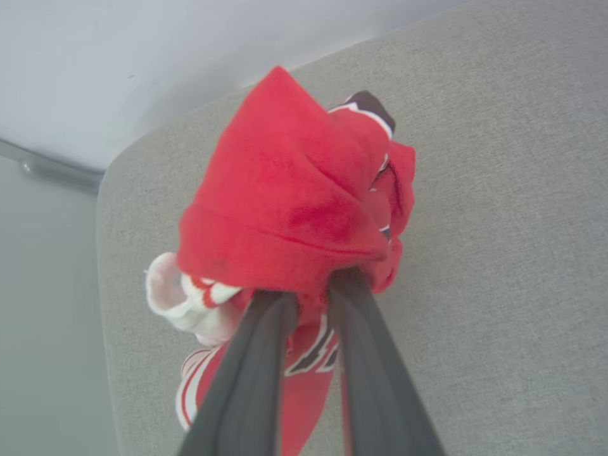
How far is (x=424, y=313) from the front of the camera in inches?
9.54

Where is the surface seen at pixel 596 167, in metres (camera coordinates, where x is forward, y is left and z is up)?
(0.231, -0.239, 0.049)

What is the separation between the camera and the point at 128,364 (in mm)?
311

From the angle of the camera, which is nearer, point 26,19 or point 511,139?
point 511,139

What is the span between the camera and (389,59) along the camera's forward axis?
31.2 centimetres

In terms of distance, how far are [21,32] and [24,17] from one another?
0.025 metres

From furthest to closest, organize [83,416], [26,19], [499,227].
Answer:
[83,416], [26,19], [499,227]

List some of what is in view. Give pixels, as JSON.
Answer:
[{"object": "garment", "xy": [286, 203]}]

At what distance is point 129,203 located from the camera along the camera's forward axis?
1.163 feet

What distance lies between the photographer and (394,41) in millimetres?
318

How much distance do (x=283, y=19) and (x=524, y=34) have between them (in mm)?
320

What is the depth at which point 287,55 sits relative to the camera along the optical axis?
1.664 ft

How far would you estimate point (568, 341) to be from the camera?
8.44 inches

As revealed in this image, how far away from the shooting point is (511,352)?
223mm

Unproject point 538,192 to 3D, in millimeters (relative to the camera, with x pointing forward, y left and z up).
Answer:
(238, -192, 29)

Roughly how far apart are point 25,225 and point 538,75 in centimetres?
76.5

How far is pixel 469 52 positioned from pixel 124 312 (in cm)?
43.2

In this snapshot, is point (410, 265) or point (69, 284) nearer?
point (410, 265)
